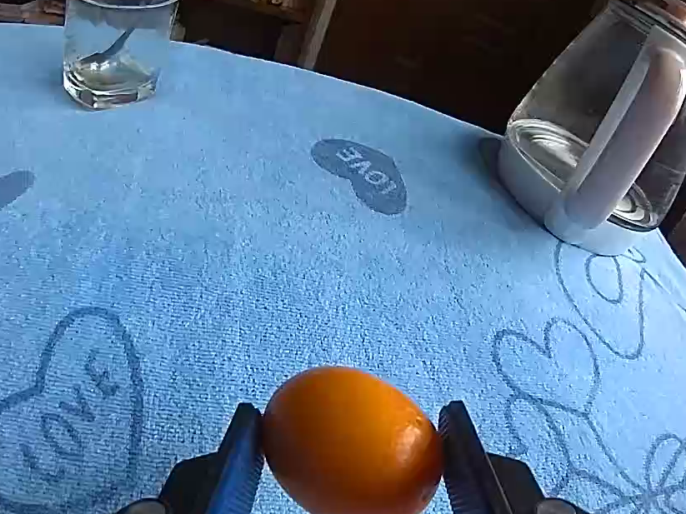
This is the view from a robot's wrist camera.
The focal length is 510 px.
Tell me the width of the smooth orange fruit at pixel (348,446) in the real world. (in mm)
That'd be about 42 mm.
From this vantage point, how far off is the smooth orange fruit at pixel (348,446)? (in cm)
Approximately 10.1 cm.
